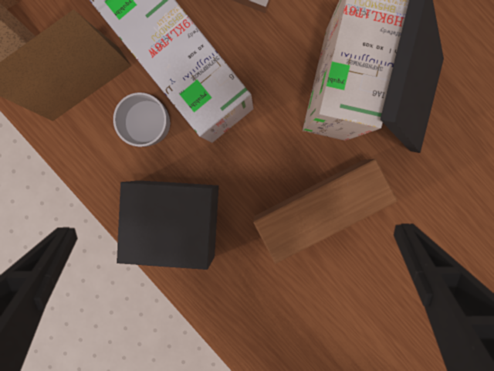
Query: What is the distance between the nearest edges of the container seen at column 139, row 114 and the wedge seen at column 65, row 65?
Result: 0.035 meters
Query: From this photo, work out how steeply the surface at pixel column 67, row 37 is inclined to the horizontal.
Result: 78°
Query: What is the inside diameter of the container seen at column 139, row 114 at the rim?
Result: 0.046 meters
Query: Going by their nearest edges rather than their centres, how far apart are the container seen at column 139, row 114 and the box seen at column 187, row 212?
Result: 0.033 meters
